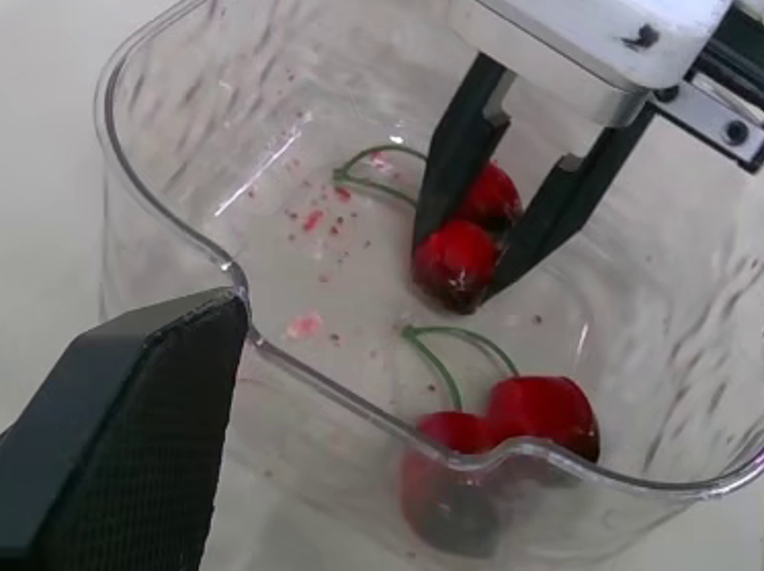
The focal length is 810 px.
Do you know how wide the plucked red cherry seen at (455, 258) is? ~2.3 centimetres
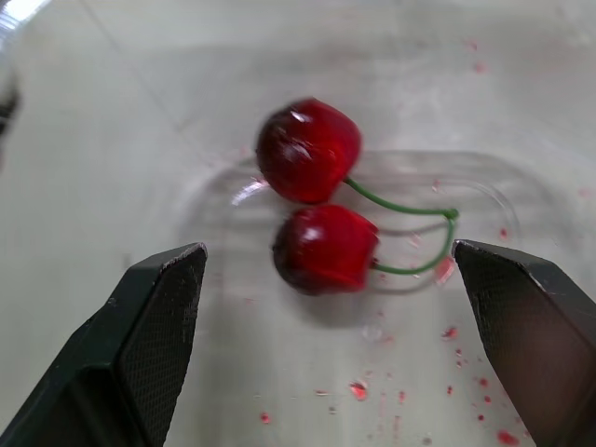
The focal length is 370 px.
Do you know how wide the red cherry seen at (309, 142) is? ~3.0 centimetres
